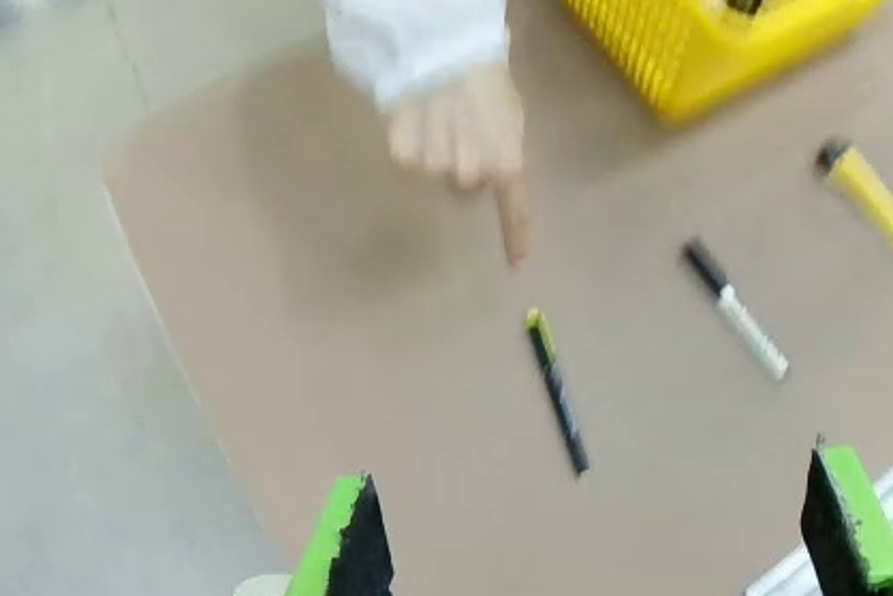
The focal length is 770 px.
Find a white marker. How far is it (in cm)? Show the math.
Location: (697, 255)
Edge pixels: (688, 245), (782, 376)
Apparent span = √((782 − 688)² + (376 − 245)²) = 161 px
Actual span ≈ 13.6 cm
Depth = focal length × actual span ÷ apparent span = 770 × 13.6 ÷ 161 = 65.0 cm
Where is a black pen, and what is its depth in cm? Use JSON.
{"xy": [535, 323], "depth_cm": 59.3}
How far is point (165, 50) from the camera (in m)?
1.611
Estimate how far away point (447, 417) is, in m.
0.566
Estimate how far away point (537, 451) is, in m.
0.566
